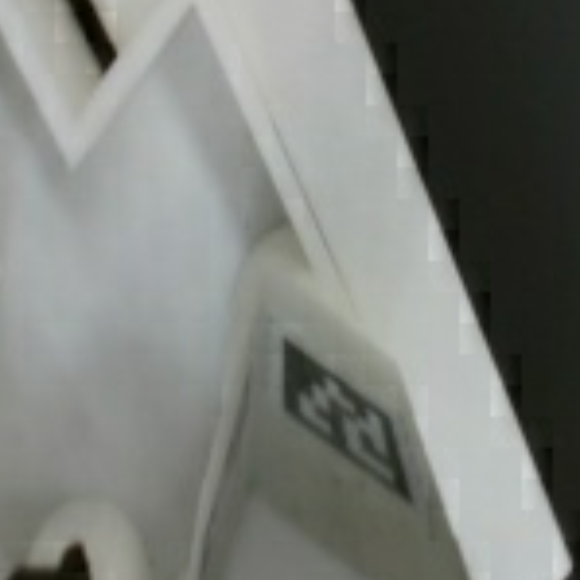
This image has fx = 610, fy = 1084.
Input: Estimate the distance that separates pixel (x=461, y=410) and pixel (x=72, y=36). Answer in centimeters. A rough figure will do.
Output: Approximately 10 centimeters.
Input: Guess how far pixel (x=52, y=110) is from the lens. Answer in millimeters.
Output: Approximately 124 millimeters.
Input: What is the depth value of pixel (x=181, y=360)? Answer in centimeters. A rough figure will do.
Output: Approximately 16 centimeters.
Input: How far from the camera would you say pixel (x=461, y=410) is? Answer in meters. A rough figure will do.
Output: Approximately 0.13 meters.
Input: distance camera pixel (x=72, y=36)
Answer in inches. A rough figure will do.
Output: Approximately 6 inches.
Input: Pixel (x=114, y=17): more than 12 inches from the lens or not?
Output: No.
